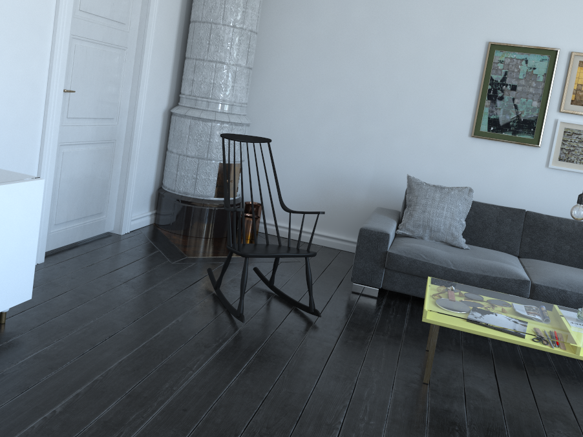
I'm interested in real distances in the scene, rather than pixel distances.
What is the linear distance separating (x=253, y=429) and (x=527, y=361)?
1.88 m

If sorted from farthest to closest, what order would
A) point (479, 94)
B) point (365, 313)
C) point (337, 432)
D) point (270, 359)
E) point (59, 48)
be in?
point (479, 94)
point (365, 313)
point (59, 48)
point (270, 359)
point (337, 432)

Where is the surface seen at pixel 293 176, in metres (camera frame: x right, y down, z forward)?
(0.02, -0.39, 5.32)

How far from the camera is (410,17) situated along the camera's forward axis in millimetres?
4808

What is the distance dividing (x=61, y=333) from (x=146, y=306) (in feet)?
1.87

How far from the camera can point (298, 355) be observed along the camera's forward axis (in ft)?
9.96

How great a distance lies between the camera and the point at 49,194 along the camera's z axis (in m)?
3.67

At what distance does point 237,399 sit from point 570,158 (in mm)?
3549

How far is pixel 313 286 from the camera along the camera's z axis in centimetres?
417

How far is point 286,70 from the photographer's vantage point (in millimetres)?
5170

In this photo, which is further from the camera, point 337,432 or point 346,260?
point 346,260

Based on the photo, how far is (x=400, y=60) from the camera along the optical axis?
16.0 ft

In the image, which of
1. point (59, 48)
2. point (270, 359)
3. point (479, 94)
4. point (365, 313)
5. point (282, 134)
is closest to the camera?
point (270, 359)

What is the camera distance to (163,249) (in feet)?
14.6

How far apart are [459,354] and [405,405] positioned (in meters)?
0.80

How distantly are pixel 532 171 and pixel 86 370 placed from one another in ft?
12.5

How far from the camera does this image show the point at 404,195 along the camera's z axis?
16.7 feet

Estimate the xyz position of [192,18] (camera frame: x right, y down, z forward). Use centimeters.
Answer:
(-85, -172, 476)

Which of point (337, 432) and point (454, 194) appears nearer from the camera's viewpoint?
point (337, 432)

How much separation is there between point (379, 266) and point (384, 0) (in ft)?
7.83

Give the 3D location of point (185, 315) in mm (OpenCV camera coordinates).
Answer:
(-599, 546, 3306)

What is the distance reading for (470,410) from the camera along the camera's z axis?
276 cm

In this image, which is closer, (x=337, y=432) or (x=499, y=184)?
(x=337, y=432)
